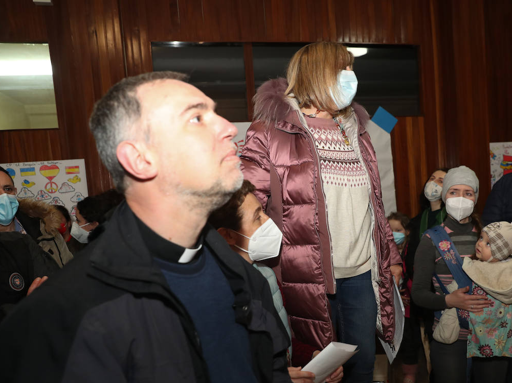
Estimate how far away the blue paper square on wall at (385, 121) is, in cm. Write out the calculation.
Edges: (374, 112), (394, 127)
Actual span ≈ 19.6 cm
Apparent span = √((394 - 374)² + (127 - 112)²) = 25 px
Focal length ≈ 470 px
Distance from the camera = focal length · actual span / apparent span = 470 · 19.6 / 25 = 368.5 cm
